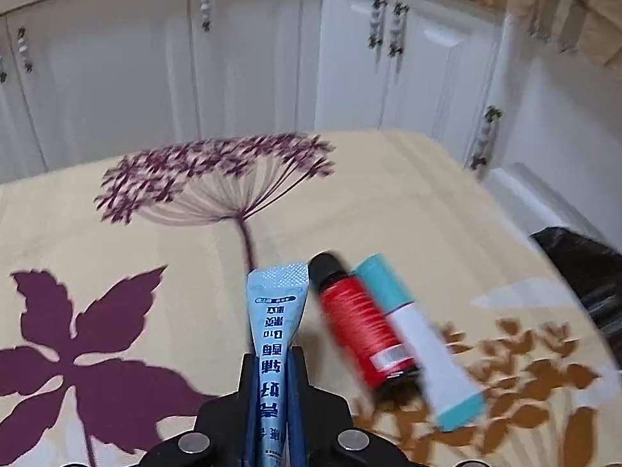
Query: What camera-frame translation would place the red bottle seen at x=361, y=327 exactly where the pale blue tube seen at x=275, y=292 is (left/right, up/down, forward/back)?
Result: Left: 34 mm, up: 15 mm, back: 9 mm.
Query: If the gripper fingers can only open to 10 mm, is the red bottle narrow enough to fit between them? Answer yes or no.
Result: No.
